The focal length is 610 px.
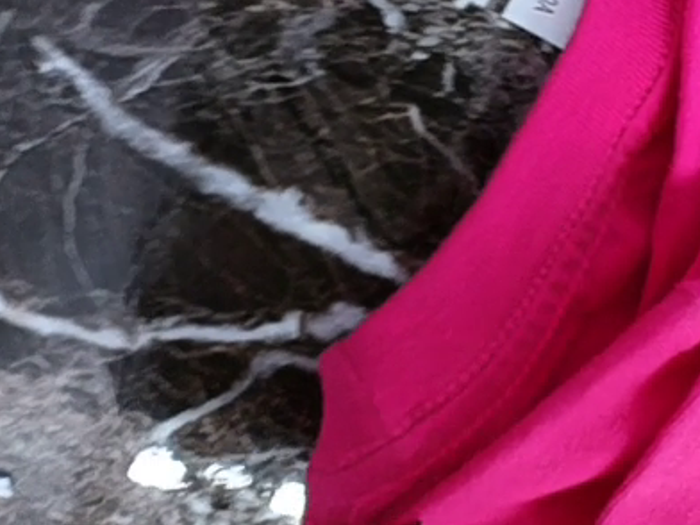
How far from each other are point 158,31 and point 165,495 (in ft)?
0.29

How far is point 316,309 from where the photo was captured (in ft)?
0.36

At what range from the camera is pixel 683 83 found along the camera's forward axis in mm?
98

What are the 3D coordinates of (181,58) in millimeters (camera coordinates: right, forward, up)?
(-29, 96, 34)

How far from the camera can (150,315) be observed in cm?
10.6

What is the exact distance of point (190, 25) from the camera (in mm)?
95

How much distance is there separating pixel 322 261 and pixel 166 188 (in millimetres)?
30

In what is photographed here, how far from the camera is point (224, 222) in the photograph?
10.4 cm

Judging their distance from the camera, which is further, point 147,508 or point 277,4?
point 147,508

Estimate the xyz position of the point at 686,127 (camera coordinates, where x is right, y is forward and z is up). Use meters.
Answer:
(0.062, 0.099, 0.024)

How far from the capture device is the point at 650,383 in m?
0.10

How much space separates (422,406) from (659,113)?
0.225ft

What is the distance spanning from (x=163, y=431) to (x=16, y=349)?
0.03 metres

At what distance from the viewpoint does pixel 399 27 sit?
99 millimetres

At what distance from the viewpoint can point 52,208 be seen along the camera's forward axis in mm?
99

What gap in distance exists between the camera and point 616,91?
10.0 cm

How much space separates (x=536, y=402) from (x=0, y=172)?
0.10 metres

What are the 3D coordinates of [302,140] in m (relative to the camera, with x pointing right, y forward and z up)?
(-0.008, 0.102, 0.021)

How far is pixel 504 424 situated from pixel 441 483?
1.5 centimetres
